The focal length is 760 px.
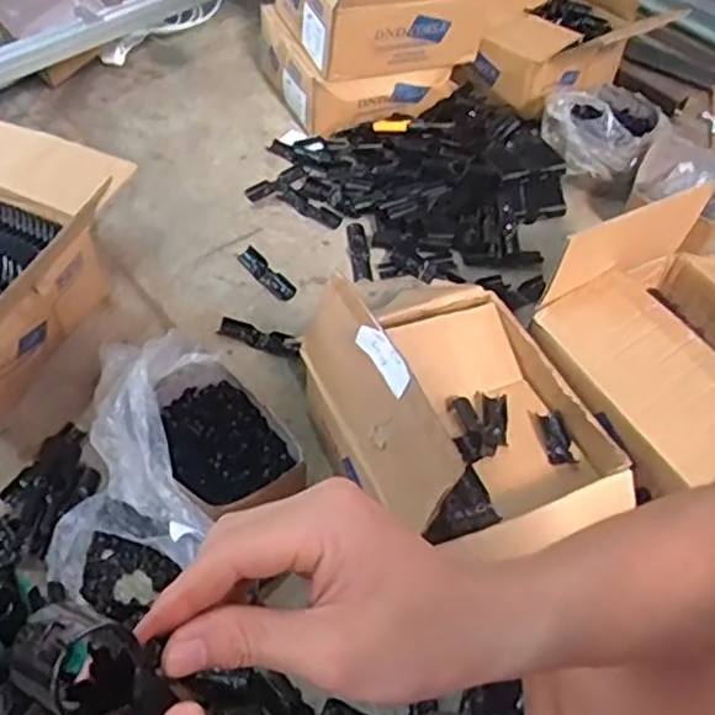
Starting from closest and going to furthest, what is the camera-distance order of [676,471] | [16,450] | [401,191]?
[676,471], [16,450], [401,191]

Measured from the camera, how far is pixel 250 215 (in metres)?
1.29

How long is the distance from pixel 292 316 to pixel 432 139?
44.7cm

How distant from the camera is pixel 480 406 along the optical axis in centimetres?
97.6

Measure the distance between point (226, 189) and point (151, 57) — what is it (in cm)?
47.6

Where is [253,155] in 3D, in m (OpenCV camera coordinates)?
(-0.189, -0.367, 1.391)

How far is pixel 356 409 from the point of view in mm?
858

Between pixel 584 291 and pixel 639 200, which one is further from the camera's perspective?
pixel 639 200

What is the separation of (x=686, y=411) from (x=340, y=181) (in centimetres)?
71.0

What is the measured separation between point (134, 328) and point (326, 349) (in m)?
0.37

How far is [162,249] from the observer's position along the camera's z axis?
1232mm

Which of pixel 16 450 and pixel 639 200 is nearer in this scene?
pixel 16 450

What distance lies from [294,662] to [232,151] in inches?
48.40

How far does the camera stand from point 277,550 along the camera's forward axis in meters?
0.28

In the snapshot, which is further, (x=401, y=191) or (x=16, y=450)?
(x=401, y=191)

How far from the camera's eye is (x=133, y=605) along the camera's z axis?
87.6 cm

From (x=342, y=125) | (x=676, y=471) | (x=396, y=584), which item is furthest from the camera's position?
(x=342, y=125)

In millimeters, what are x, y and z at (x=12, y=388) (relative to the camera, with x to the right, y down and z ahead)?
(-464, 42, 1029)

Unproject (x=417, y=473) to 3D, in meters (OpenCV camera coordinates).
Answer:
(0.061, 0.118, 0.775)

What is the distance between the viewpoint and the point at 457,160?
130.8 centimetres

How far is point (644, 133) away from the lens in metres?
1.36

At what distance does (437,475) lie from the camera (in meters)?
0.75

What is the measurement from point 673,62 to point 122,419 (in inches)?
56.36
